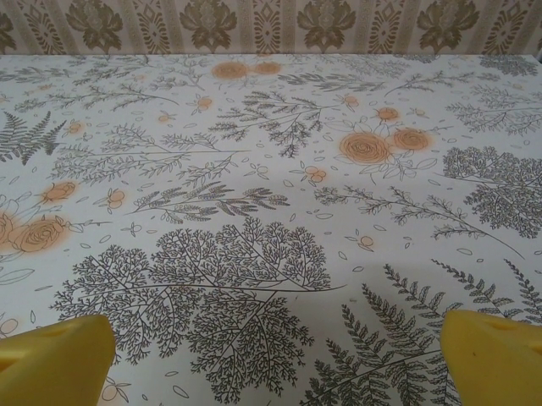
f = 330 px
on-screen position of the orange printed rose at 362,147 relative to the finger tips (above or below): above
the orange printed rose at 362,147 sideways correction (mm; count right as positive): 72
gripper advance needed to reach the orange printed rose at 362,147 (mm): 192
